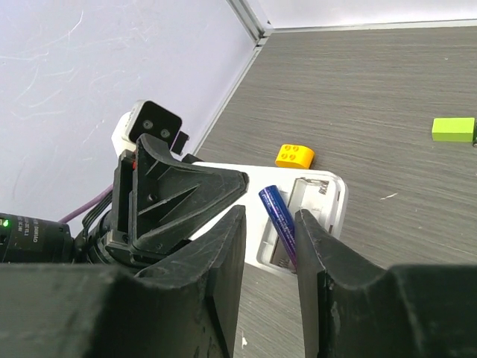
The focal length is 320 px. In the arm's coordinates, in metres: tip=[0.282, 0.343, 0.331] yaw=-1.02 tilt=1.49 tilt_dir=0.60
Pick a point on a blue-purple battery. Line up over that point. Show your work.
Blue-purple battery: pixel (275, 205)
Spot straight below the gripper: (278, 224)
Gap right in the picture ≈ 0.002 m
Gap up in the picture ≈ 0.007 m
Picture right, in the arm's axes = (cos(yaw), sin(yaw)) = (cos(-1.02), sin(-1.02)) = (0.523, -0.852)
Picture up, in the arm's axes = (-sin(yaw), cos(yaw)) = (0.852, 0.523)
Move = gap right * picture right + gap up * picture up = 0.002 * (0.523, -0.852) + 0.007 * (0.852, 0.523) = (0.007, 0.002) m
Target = tip + move = (0.282, 0.343) + (0.007, 0.002) = (0.289, 0.345) m
Distance to move = sqrt(0.007^2 + 0.002^2) = 0.007 m
Already lined up (within 0.02 m)? 0.007 < 0.02, so yes
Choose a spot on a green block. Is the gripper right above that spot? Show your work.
Green block: pixel (452, 130)
Spot straight below the gripper: (278, 224)
Gap right in the picture ≈ 0.123 m
Gap up in the picture ≈ 0.232 m
Picture right, in the arm's axes = (cos(yaw), sin(yaw)) = (cos(-1.02), sin(-1.02)) = (0.523, -0.852)
Picture up, in the arm's axes = (-sin(yaw), cos(yaw)) = (0.852, 0.523)
Move = gap right * picture right + gap up * picture up = 0.123 * (0.523, -0.852) + 0.232 * (0.852, 0.523) = (0.262, 0.017) m
Target = tip + move = (0.282, 0.343) + (0.262, 0.017) = (0.544, 0.360) m
Distance to move = sqrt(0.262^2 + 0.017^2) = 0.263 m
Lined up (within 0.02 m)? 0.263 >= 0.02, so no
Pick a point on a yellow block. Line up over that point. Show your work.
Yellow block: pixel (294, 156)
Spot straight below the gripper: (278, 224)
Gap right in the picture ≈ -0.104 m, ignoring height (the point only appears right of the landing spot because of the viewpoint)
Gap up in the picture ≈ 0.255 m
Picture right, in the arm's axes = (cos(yaw), sin(yaw)) = (cos(-1.02), sin(-1.02)) = (0.523, -0.852)
Picture up, in the arm's axes = (-sin(yaw), cos(yaw)) = (0.852, 0.523)
Move = gap right * picture right + gap up * picture up = -0.104 * (0.523, -0.852) + 0.255 * (0.852, 0.523) = (0.163, 0.222) m
Target = tip + move = (0.282, 0.343) + (0.163, 0.222) = (0.445, 0.565) m
Distance to move = sqrt(0.163^2 + 0.222^2) = 0.275 m
Already lined up (within 0.02 m)? 0.275 >= 0.02, so no
